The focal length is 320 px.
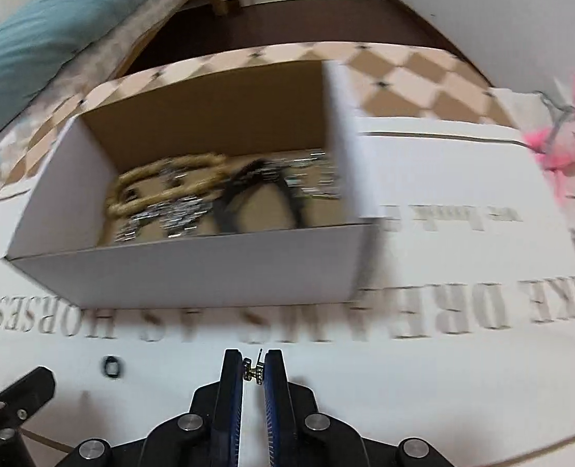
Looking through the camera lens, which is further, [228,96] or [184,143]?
[184,143]

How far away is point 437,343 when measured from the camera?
145mm

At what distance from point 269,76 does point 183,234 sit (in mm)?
113

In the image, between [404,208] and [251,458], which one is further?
[404,208]

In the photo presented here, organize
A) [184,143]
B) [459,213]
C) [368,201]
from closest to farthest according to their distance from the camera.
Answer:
[368,201] → [459,213] → [184,143]

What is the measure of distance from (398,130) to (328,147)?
63 millimetres

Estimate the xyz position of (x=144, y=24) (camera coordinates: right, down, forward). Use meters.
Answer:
(-0.349, -0.574, 0.655)

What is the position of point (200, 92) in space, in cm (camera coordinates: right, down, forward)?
(-5.2, -9.1, 18.3)

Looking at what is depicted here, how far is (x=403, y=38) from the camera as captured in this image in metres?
1.306

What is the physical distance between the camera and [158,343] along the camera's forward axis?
0.158 m

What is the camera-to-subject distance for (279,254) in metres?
0.120

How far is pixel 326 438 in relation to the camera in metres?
0.062

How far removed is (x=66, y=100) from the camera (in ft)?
1.235

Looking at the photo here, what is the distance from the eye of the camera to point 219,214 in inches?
6.33

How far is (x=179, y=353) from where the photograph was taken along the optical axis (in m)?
0.155

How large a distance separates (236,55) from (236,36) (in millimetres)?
1395

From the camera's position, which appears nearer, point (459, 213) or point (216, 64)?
point (459, 213)

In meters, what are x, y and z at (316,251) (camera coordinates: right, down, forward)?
(0.011, 0.006, 0.117)

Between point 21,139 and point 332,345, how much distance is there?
48.3cm

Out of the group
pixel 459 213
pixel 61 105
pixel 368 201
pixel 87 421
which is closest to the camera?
pixel 368 201

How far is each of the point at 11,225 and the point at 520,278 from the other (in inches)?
16.96

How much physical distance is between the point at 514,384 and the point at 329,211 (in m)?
0.149

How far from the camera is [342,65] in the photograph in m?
0.297
